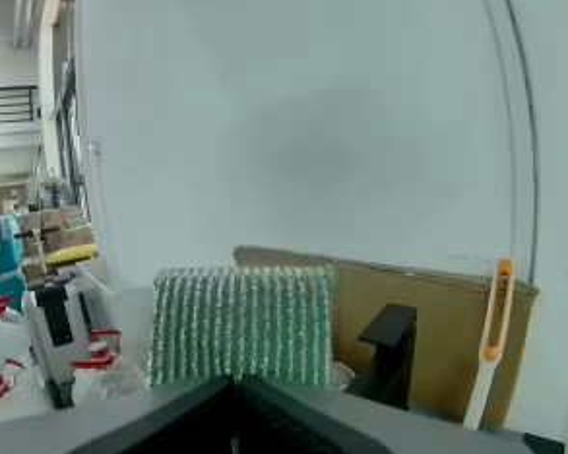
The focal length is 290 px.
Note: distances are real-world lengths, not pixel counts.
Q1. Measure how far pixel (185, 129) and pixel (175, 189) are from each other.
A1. 20.3 centimeters

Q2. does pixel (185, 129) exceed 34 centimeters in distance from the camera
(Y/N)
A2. Y

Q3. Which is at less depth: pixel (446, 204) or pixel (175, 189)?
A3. pixel (446, 204)

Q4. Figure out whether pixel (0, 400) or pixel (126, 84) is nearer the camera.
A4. pixel (0, 400)

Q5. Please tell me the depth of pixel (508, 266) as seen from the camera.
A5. 33.1 centimeters

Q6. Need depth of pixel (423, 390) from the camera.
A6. 41.3 centimeters

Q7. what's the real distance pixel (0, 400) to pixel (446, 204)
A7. 113.4 centimeters

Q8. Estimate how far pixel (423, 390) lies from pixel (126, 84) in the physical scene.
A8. 144.6 centimeters

